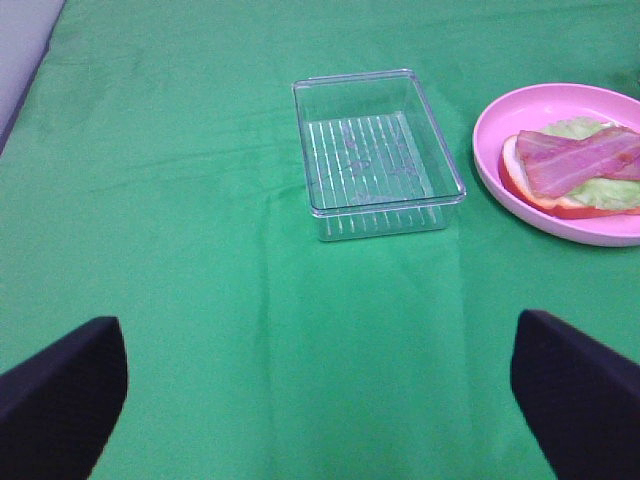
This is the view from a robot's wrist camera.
Prompt: nearer the camera? the surface at (101, 404) or the surface at (289, 400)
Response: The surface at (101, 404)

Prompt: Would the surface at (375, 78) be farther from the viewpoint than the surface at (548, 234)? True or false?
Response: True

Prompt: Under 0.6 m from the camera, the surface at (15, 227)? True or false?
Response: True

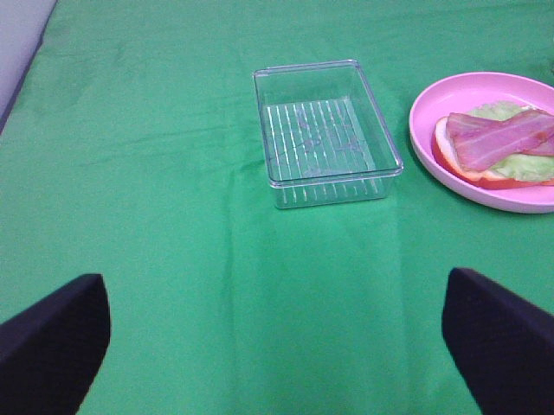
Prompt: nearer the camera? the surface at (404, 204) or the surface at (415, 57)
Response: The surface at (404, 204)

Prompt: Would the surface at (271, 379) be farther from the viewpoint than the surface at (61, 114)? True or false?
Response: False

Prompt: Under 0.17 m from the camera, the surface at (505, 392)? True or false?
Response: True

